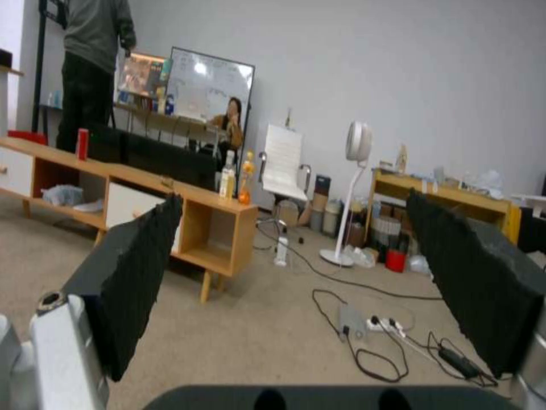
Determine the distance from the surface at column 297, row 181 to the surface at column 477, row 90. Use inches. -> 110.1 in
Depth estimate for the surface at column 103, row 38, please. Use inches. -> 86.4 in
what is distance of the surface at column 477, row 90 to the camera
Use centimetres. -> 381.0 cm
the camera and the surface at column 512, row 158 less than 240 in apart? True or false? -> True
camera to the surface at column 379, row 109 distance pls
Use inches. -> 159.7 in
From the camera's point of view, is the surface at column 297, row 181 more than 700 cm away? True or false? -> False
